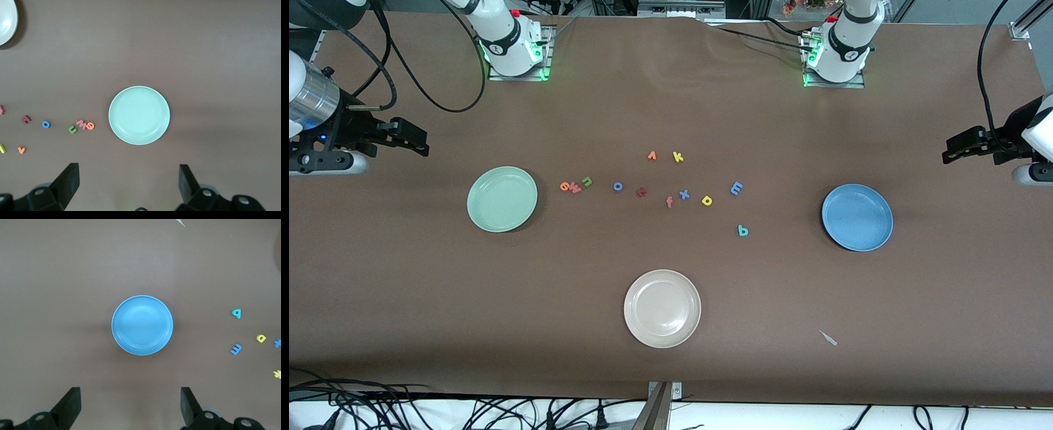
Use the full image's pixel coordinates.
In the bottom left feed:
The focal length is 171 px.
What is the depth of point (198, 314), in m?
0.571
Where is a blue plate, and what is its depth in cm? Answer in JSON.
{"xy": [142, 325], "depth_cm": 56.5}
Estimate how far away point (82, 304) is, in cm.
55.3
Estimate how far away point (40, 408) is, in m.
0.627
